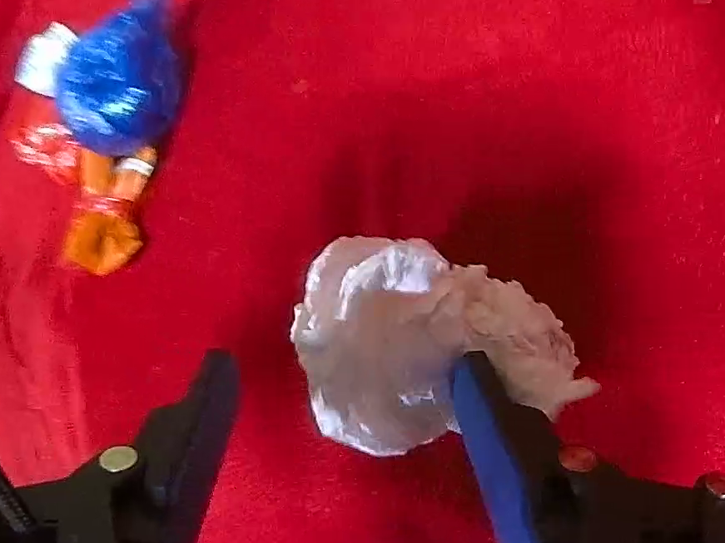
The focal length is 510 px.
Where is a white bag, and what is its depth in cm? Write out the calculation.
Location: (382, 327)
Opposite edges: (300, 362), (545, 305)
Size in the image = sqrt((545 - 300)^2 + (362 - 305)^2) = 252 px
Actual size: about 6.0 cm
Distance = focal length * actual size / size in the image = 510 * 6.0 / 252 = 12.1 cm
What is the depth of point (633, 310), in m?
0.104
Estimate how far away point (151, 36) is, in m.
0.218
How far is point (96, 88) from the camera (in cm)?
21.0
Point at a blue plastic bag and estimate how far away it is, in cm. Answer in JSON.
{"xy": [118, 82], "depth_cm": 21.0}
